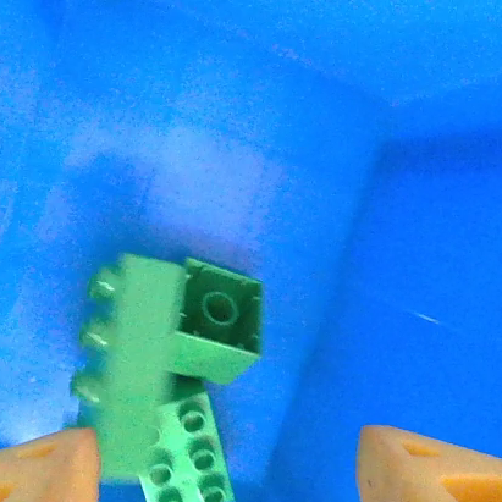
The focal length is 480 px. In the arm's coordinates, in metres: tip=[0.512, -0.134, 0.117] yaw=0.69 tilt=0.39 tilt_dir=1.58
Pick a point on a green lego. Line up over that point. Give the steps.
Green lego: pixel (218, 340)
Going straight down, the gripper lands at: (174, 352)
Error right in the picture ≈ 0.017 m
Error up in the picture ≈ 0.000 m
Picture right, in the arm's axes = (cos(yaw), sin(yaw)) = (cos(0.69), sin(0.69)) = (0.771, 0.637)
Picture up, in the arm's axes = (-sin(yaw), cos(yaw)) = (-0.637, 0.771)
Move = error right × picture right + error up × picture up = 0.017 × (0.771, 0.637) + 0.000 × (-0.637, 0.771) = (0.013, 0.011) m
Goal = tip + move = (0.512, -0.134) + (0.013, 0.011) = (0.525, -0.123) m
Distance to move = √(0.013² + 0.011²) = 0.017 m
Lined up before the move (within 0.02 m)? 0.017 < 0.02, so yes
